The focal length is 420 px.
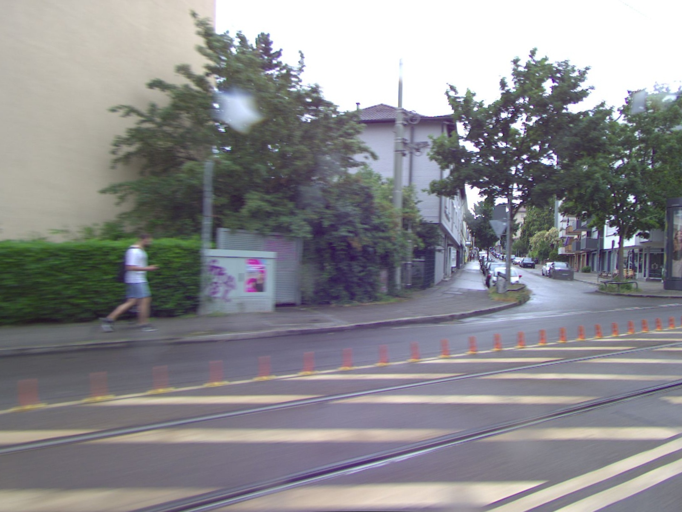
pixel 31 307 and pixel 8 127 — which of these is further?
pixel 8 127

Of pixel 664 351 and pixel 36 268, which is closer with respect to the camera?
pixel 664 351

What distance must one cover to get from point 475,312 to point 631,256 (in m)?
32.5

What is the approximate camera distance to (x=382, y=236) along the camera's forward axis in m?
14.5

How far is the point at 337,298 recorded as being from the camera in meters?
13.5

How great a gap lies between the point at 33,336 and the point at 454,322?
28.7 ft

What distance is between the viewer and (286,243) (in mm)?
12721

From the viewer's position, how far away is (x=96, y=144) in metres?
13.0

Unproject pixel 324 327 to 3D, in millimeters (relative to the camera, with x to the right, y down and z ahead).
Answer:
(-356, 1558, 9491)

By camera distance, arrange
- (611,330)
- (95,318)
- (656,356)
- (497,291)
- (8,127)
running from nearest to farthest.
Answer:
(656,356)
(95,318)
(611,330)
(8,127)
(497,291)

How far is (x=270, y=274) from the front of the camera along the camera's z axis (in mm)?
11376

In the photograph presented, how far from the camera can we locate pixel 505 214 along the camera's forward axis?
17304mm

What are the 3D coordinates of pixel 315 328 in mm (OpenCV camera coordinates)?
(-547, 1554, 9357)

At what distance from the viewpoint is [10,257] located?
8700 mm

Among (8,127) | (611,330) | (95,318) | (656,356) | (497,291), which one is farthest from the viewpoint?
(497,291)

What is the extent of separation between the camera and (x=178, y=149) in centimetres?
1377

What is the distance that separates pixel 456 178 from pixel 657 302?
31.1 feet

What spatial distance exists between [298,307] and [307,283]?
3.19 ft

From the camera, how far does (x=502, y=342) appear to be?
25.3 feet

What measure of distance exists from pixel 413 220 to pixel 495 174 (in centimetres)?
523

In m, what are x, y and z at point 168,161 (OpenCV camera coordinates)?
(-5.34, -2.81, 13.43)

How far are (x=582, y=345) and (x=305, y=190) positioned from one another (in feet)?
30.3

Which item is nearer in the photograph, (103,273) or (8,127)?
(103,273)
